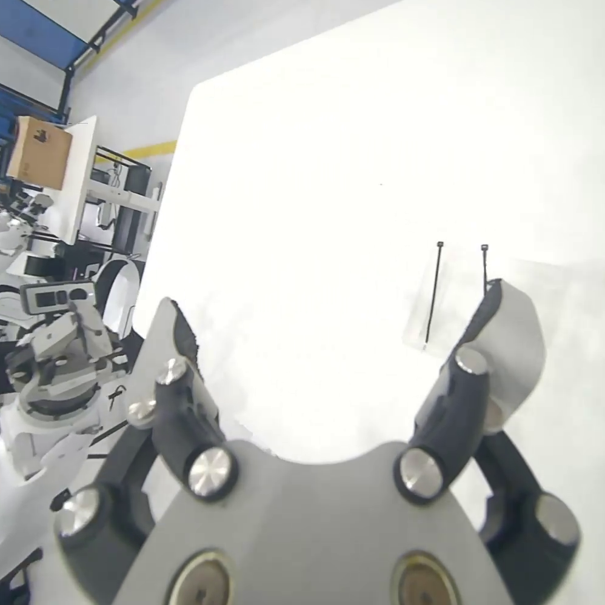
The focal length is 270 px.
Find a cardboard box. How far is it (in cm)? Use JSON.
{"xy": [39, 159], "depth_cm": 133.1}
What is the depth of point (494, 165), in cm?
25.5
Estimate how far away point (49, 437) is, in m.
0.333
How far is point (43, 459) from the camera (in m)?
0.337
